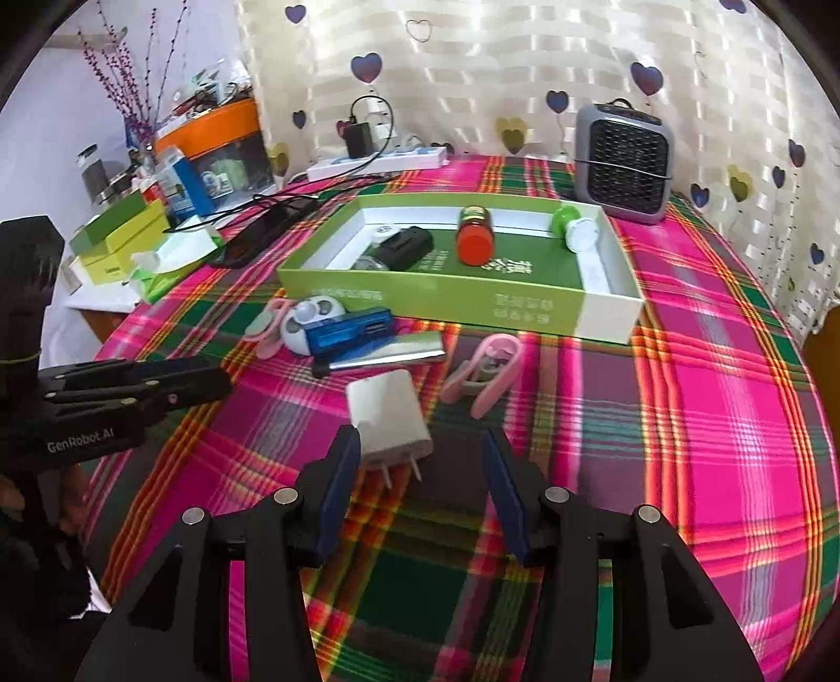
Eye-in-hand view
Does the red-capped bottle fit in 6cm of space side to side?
yes
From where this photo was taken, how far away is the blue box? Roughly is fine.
18cm
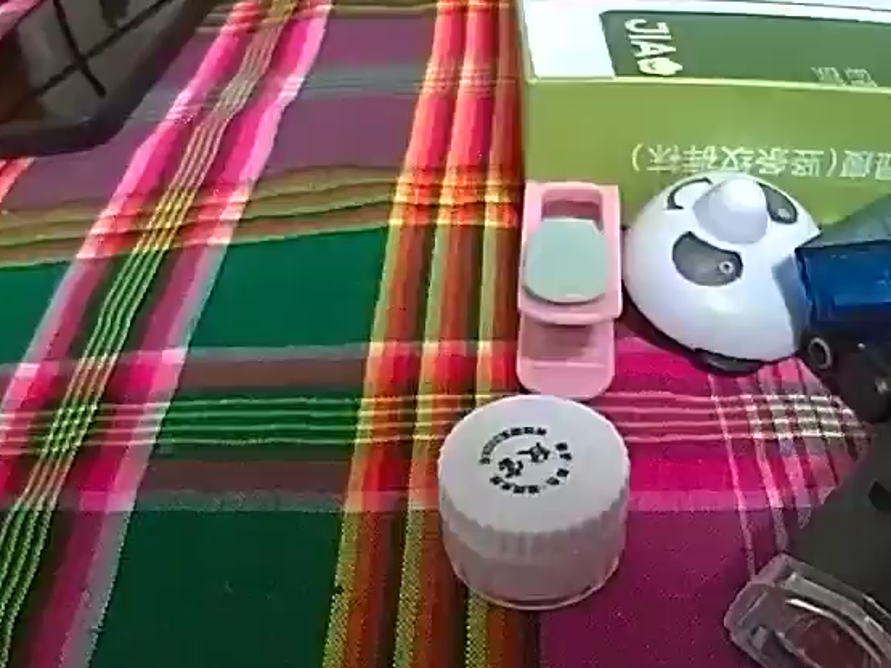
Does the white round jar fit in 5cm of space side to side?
yes
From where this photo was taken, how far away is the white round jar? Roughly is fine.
13cm
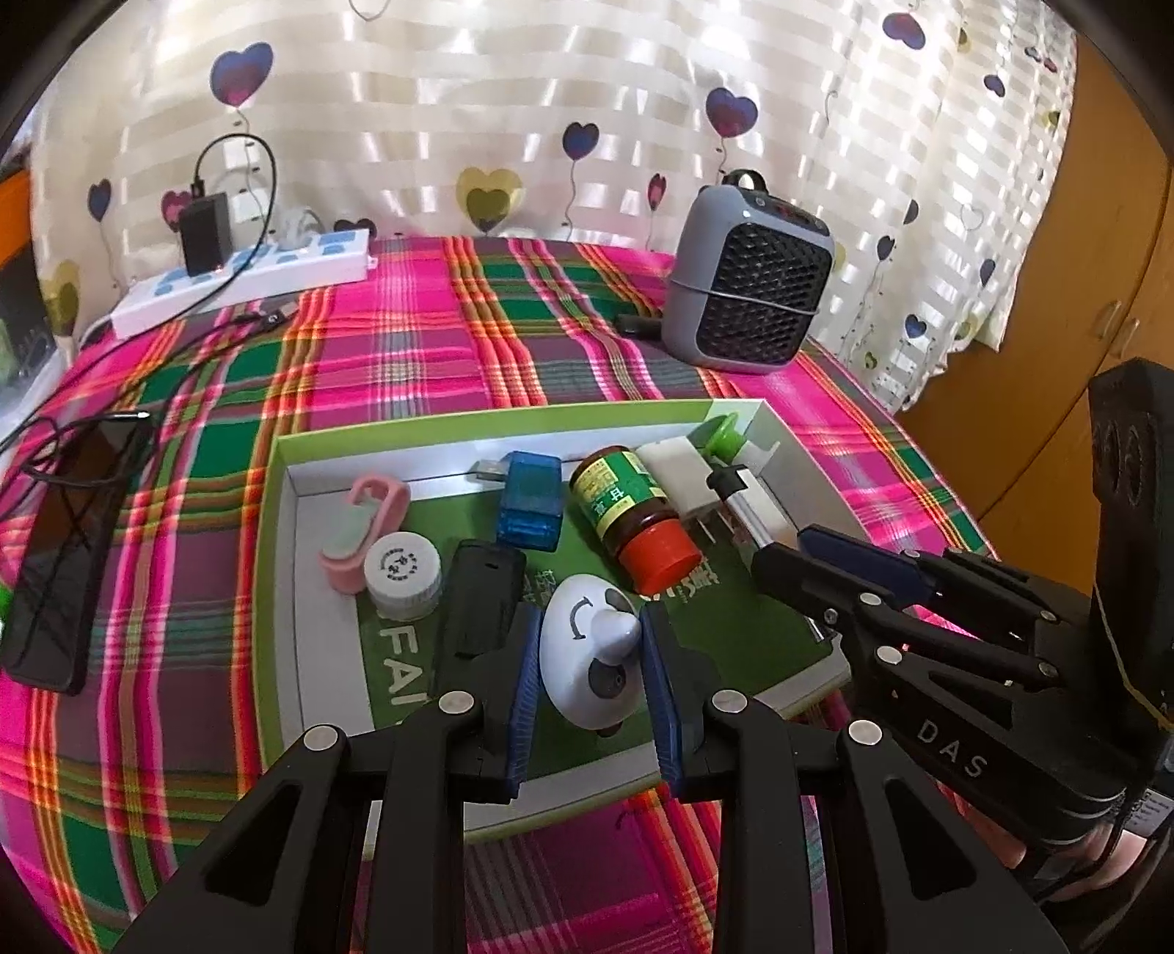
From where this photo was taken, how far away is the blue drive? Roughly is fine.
16cm
